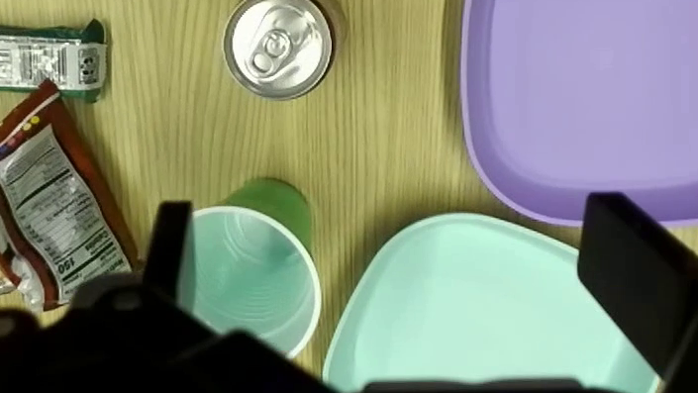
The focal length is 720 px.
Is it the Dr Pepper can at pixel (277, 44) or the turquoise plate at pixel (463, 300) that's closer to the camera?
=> Dr Pepper can
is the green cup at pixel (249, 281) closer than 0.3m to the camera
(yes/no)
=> no
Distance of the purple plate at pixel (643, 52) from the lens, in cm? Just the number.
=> 44.0
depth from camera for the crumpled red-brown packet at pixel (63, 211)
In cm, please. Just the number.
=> 44.2
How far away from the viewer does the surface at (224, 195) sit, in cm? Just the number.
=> 48.0
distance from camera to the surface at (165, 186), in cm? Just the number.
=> 48.0
